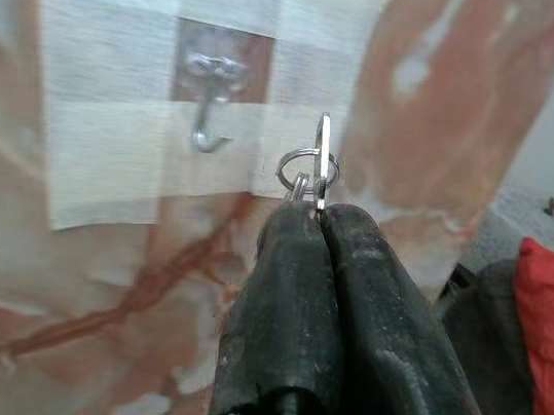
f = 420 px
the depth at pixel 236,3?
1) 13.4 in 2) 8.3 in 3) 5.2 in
3

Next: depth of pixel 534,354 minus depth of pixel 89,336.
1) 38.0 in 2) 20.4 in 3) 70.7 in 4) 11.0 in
2

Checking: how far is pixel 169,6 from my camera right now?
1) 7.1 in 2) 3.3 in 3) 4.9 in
3

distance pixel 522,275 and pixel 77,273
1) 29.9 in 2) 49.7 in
1

